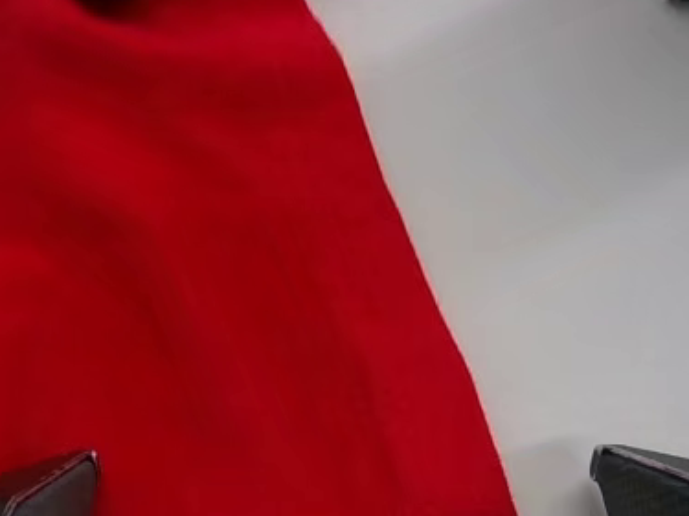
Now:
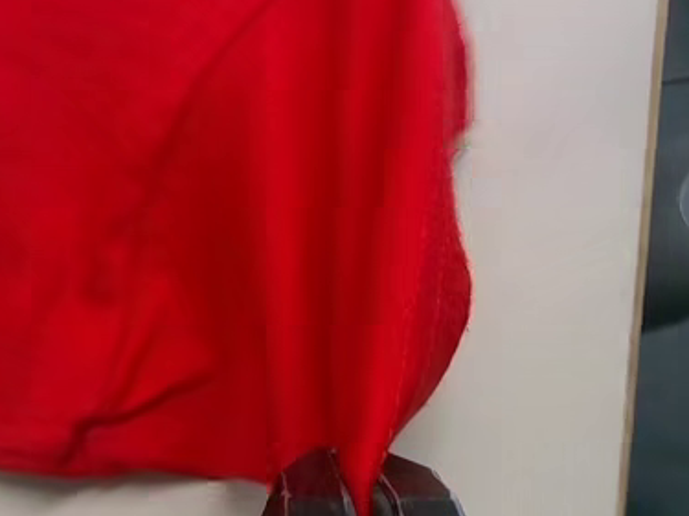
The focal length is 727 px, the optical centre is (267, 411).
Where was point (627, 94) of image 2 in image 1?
out of view
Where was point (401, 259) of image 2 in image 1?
moved
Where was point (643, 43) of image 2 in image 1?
out of view
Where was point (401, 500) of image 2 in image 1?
on the gripper
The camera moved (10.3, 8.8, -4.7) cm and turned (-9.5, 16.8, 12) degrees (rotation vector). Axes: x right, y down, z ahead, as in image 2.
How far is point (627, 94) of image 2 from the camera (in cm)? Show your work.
In image 1: out of view, so can't triangulate
Depth by eye ≈ 17.7 cm
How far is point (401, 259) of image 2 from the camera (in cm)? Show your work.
In image 1: it moved, so can't triangulate
Depth by eye ≈ 9.6 cm
